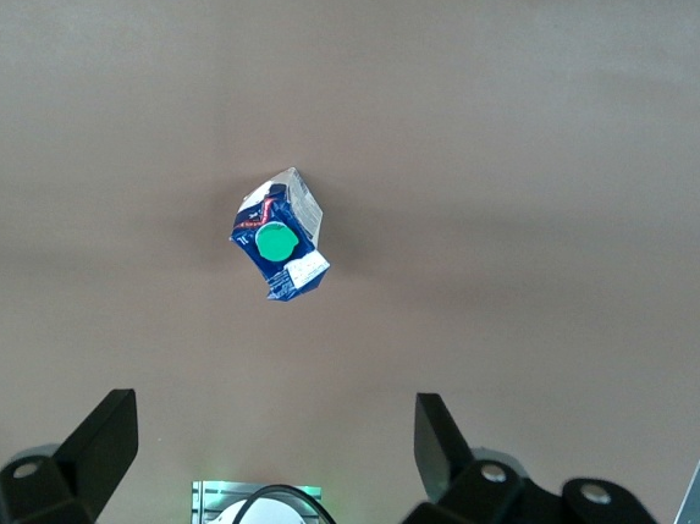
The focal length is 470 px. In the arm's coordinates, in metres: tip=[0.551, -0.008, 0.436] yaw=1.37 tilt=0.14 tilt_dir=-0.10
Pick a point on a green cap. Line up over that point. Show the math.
Green cap: pixel (275, 240)
Spot straight below the gripper: (291, 234)
Error right in the picture ≈ -0.013 m
Error up in the picture ≈ -0.005 m
Picture right, in the arm's axes = (cos(yaw), sin(yaw)) = (cos(1.37), sin(1.37)) = (0.199, 0.980)
Picture up, in the arm's axes = (-sin(yaw), cos(yaw)) = (-0.980, 0.199)
Move = error right * picture right + error up * picture up = -0.013 * (0.199, 0.980) + (-0.005) * (-0.980, 0.199) = (0.002, -0.014) m
New position = tip + move = (0.551, -0.008) + (0.002, -0.014) = (0.553, -0.022) m
Length of the move = sqrt(0.002^2 + (-0.014)^2) = 0.014 m
Lined up to begin with (within 0.02 m)? 0.014 < 0.02, so yes
